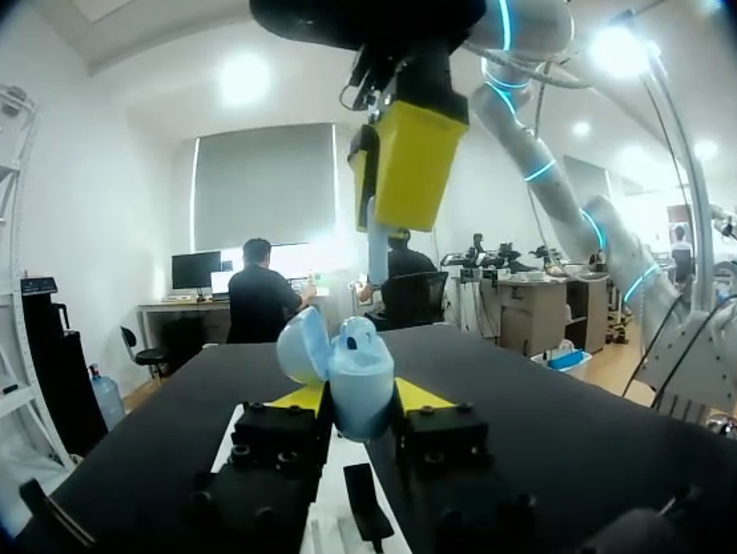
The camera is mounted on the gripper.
Prompt: Which would the camera see as farther away: the spot at (178, 265) or the case at (359, 376)? Use a full sentence.
Response: From the camera's viewpoint, the farther of the spot at (178, 265) and the case at (359, 376) is the spot at (178, 265).

Prompt: Which would the camera see as farther away: the spot at (133, 352) or the spot at (434, 406)? Use a full sentence.
Response: From the camera's viewpoint, the farther of the spot at (133, 352) and the spot at (434, 406) is the spot at (133, 352).

Prompt: Which would the camera see as farther away: the spot at (530, 410) or the spot at (456, 201)? Use a full sentence.
Response: From the camera's viewpoint, the farther of the spot at (530, 410) and the spot at (456, 201) is the spot at (456, 201).

Prompt: Depth estimate for the spot at (288, 173), please. Use a full sentence.
Response: The estimated depth of the spot at (288, 173) from the camera is 2.61 metres.

Prompt: Distance from camera to the spot at (350, 223): does it exceed 6.2 metres? Write 1 for yes and 0 for no.
Response: 0

Prompt: The case at (359, 376) to the spot at (434, 406), how far? Use a full sentence.
Response: The vector from the case at (359, 376) to the spot at (434, 406) has a length of 0.03 metres.

Prompt: how far is it the spot at (456, 201) to the spot at (530, 410)
Use a full sentence.
Response: A straight line from the spot at (456, 201) to the spot at (530, 410) would be 2.91 metres long.

